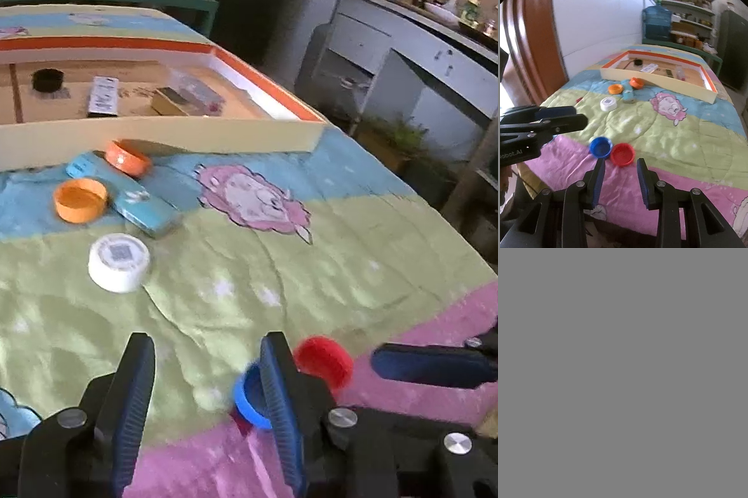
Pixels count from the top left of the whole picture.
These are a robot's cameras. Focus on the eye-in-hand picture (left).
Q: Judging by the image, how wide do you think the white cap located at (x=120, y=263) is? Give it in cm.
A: 3
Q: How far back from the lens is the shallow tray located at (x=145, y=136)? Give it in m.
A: 0.27
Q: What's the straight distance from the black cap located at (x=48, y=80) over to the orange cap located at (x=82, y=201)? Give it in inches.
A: 7
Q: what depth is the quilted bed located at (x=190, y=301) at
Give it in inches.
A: 8
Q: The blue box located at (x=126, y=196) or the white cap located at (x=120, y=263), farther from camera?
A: blue box
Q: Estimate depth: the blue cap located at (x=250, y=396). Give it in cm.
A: 15
